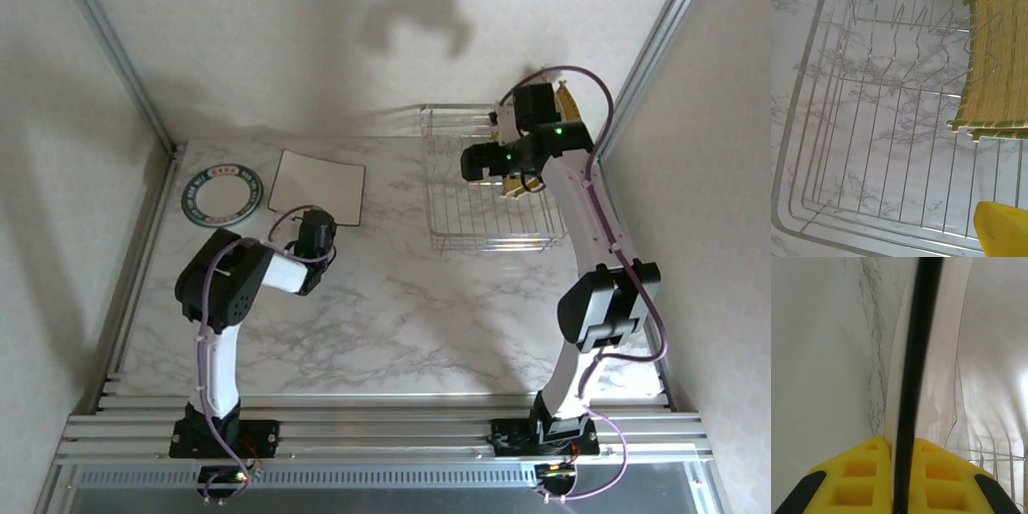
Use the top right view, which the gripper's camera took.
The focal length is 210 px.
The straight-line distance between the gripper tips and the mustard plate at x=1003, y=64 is 10.5 in.
